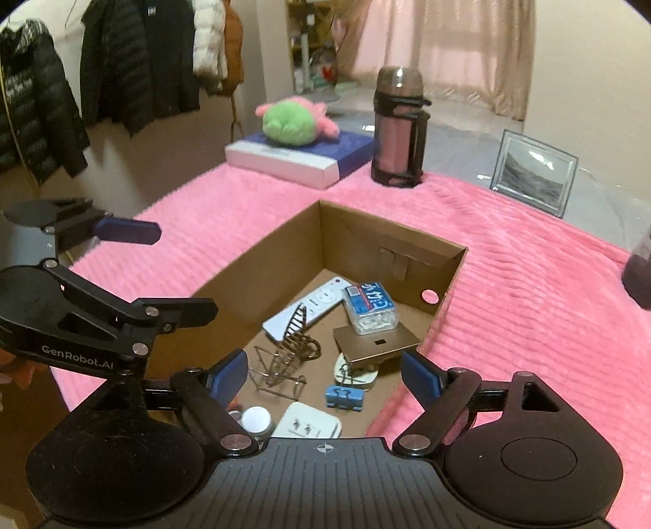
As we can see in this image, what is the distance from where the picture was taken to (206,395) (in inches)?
3.01

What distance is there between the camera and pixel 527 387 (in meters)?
0.074

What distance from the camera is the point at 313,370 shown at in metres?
0.358

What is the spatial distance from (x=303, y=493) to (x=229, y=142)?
189.4cm

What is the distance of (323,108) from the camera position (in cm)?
81.2

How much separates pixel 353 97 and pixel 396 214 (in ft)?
4.882

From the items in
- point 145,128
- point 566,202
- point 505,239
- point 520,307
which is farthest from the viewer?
point 145,128

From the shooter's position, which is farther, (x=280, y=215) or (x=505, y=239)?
(x=280, y=215)

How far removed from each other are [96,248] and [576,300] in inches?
39.10

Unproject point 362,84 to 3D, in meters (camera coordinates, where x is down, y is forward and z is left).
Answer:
(-1.443, 1.903, -0.313)

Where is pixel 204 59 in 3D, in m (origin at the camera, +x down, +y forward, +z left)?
(-0.812, 0.847, 0.426)

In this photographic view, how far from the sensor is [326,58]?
180.8 cm

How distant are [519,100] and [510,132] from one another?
3.878ft

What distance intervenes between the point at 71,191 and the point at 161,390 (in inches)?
63.13

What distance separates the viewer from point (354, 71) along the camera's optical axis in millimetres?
1859

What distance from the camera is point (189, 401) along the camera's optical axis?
0.073 meters

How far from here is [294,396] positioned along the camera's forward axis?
1.097ft

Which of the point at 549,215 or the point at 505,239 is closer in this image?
the point at 505,239

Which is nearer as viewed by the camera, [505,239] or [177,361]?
[177,361]

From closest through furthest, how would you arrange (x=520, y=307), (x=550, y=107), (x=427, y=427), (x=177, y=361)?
(x=427, y=427) < (x=177, y=361) < (x=520, y=307) < (x=550, y=107)

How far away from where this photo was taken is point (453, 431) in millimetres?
63

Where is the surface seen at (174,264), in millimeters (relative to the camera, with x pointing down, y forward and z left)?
(-29, 515, 266)

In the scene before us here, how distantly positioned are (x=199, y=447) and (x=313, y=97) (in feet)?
6.342
